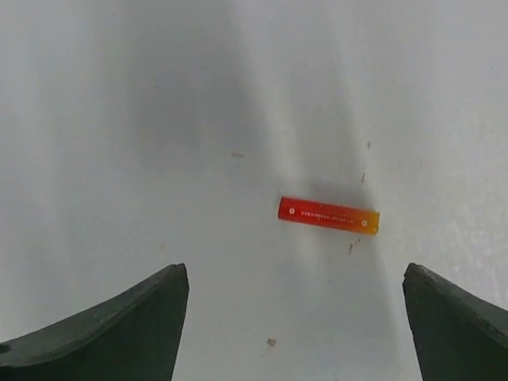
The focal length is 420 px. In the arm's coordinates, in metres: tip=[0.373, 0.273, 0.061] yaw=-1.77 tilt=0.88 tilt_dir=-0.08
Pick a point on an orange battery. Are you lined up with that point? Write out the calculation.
Orange battery: at (297, 210)
Going straight down, the gripper lands at: (309, 264)
Error right in the image ≈ -0.005 m
Error up in the image ≈ 0.024 m
Image right, in the arm's axes = (cos(yaw), sin(yaw)) = (cos(-1.77), sin(-1.77)) = (-0.198, -0.980)
Image up, in the arm's axes = (-sin(yaw), cos(yaw)) = (0.980, -0.198)
Move = error right · image right + error up · image up = -0.005 · (-0.198, -0.980) + 0.024 · (0.980, -0.198) = (0.025, 0.000) m
Target = tip + move = (0.373, 0.273) + (0.025, 0.000) = (0.398, 0.273) m
Length of the move = √(0.025² + 0.000²) = 0.025 m
Lined up (within 0.02 m)? 0.025 ≥ 0.02, so no
